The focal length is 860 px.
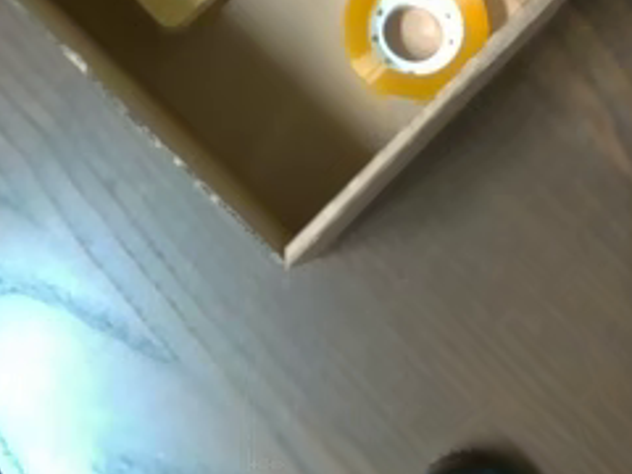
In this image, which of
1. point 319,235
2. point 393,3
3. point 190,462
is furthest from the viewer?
point 190,462

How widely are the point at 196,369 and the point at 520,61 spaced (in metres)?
0.177

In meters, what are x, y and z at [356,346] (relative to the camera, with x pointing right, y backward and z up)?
(0.017, -0.339, -0.043)

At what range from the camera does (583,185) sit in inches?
13.09

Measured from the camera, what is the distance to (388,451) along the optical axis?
33.8 cm

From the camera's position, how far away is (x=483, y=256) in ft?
1.101

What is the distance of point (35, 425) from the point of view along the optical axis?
0.349m

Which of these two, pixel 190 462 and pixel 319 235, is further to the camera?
pixel 190 462

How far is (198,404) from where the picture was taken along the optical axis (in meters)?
0.344

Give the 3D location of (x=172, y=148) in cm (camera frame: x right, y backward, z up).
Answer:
(-4.0, -24.7, 2.5)

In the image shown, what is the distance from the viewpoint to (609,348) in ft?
1.087

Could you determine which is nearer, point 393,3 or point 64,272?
point 393,3

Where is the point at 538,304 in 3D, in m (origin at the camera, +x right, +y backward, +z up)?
(0.089, -0.334, -0.027)

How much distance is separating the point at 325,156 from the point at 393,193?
0.101 feet

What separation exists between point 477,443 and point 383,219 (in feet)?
0.314

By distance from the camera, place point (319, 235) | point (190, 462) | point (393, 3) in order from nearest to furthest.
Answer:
point (319, 235) → point (393, 3) → point (190, 462)

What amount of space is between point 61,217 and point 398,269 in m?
0.135

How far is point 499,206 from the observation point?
335mm

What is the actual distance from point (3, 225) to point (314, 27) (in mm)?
145

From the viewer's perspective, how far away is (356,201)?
250 millimetres

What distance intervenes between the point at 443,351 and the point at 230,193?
121mm

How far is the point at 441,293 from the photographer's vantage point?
0.337 m
